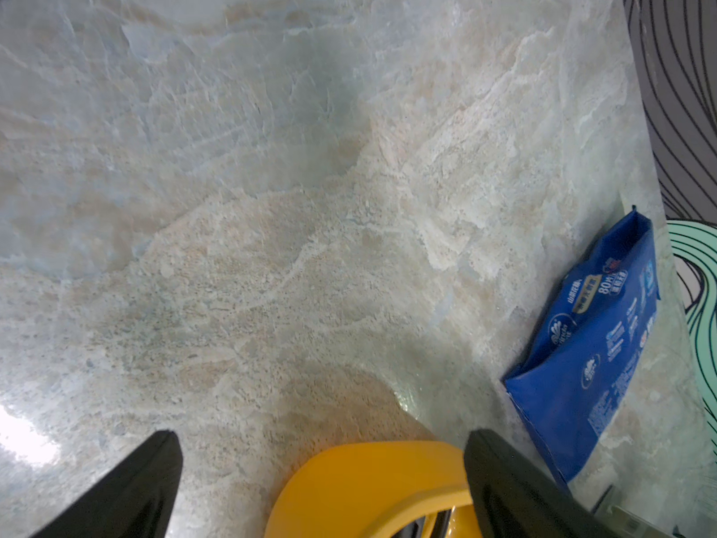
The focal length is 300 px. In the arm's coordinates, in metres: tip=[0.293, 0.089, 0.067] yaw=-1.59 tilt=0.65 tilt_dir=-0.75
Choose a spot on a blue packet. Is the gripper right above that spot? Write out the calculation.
Blue packet: at (566, 387)
Spot straight below the gripper: (267, 383)
Error right in the image ≈ 0.223 m
Error up in the image ≈ -0.031 m
Image right, in the arm's axes = (cos(yaw), sin(yaw)) = (cos(-1.59), sin(-1.59)) = (-0.019, -1.000)
Image up, in the arm's axes = (-sin(yaw), cos(yaw)) = (1.000, -0.019)
Move = error right × image right + error up × image up = 0.223 × (-0.019, -1.000) + (-0.031) × (1.000, -0.019) = (-0.035, -0.222) m
Target = tip + move = (0.293, 0.089) + (-0.035, -0.222) = (0.258, -0.133) m
Length of the move = √((-0.035)² + (-0.222)²) = 0.225 m
Lined up (within 0.02 m)? 0.225 ≥ 0.02, so no
